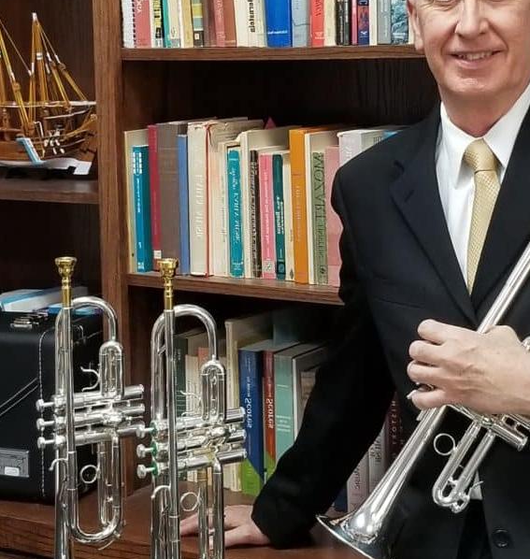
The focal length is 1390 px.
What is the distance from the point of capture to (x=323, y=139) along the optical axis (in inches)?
89.9

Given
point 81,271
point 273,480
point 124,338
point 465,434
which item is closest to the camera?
point 465,434

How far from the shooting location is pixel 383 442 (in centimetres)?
231

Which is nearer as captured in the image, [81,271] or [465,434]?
[465,434]

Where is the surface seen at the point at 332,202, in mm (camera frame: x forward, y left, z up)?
(1933, -93, 107)

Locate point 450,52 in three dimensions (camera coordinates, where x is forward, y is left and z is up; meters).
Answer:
(1.68, -0.22, 0.27)

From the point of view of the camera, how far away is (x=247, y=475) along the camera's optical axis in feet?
8.08

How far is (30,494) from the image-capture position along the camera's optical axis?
244 centimetres

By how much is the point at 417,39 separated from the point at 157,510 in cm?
66

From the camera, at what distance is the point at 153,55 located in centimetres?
236

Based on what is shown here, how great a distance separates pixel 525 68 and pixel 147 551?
102 centimetres

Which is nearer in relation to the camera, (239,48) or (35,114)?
(239,48)

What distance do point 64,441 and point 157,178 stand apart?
773 mm

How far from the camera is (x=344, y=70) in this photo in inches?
103

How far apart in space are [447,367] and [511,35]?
1.36 ft

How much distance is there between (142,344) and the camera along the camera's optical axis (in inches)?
99.2

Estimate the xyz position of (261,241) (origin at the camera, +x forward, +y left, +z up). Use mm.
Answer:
(2348, 6, 63)

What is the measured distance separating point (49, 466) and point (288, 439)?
0.42 meters

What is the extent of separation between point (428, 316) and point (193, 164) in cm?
78

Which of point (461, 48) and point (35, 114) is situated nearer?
point (461, 48)

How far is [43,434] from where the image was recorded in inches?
85.1

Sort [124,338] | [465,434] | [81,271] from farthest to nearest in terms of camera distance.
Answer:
[81,271], [124,338], [465,434]

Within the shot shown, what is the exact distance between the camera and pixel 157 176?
242 cm
